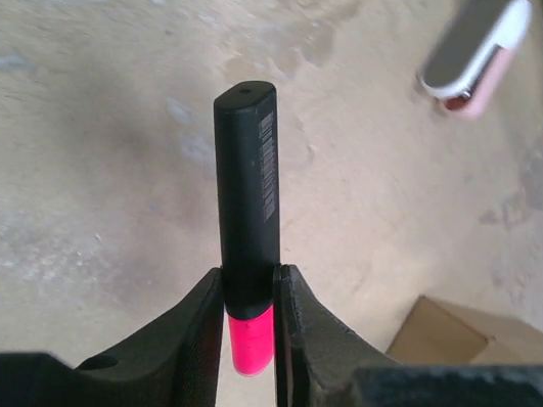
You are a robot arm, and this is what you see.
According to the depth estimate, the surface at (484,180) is 13.1 inches from the camera.
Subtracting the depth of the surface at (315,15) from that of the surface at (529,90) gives 4.9 inches.
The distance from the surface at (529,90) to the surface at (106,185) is 11.9 inches.
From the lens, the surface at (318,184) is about 9.2 inches away.
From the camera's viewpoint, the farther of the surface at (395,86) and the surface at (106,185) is the surface at (395,86).
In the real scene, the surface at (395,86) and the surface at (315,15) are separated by 2.7 inches, point to point.
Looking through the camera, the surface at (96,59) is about 5.9 inches away.
